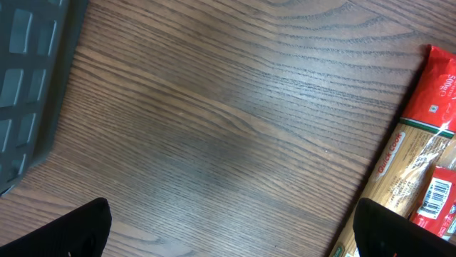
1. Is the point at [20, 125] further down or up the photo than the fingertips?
up
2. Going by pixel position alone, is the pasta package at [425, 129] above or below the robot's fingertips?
above
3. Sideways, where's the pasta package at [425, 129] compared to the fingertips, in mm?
166 mm right
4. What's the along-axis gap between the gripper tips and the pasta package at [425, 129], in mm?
103 mm
